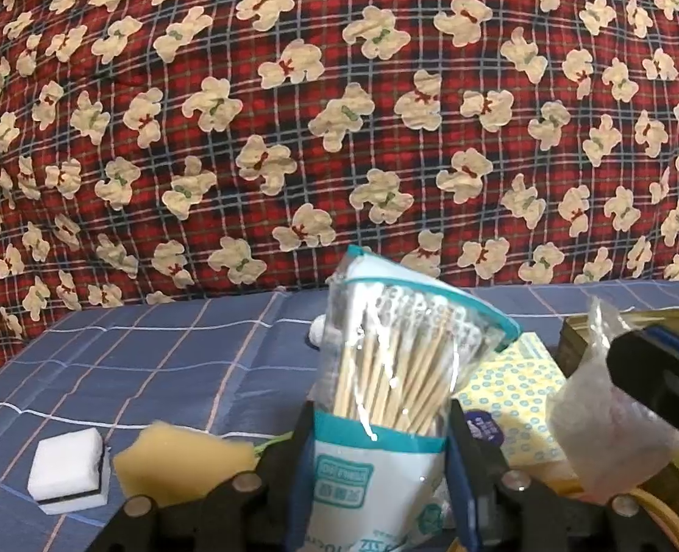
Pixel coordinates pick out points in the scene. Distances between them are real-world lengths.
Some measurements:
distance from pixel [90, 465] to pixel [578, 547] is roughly 25.3 cm
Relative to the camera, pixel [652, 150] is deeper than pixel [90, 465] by 24.1 cm.
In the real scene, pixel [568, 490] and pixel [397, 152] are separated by 39.7 cm, point to point.
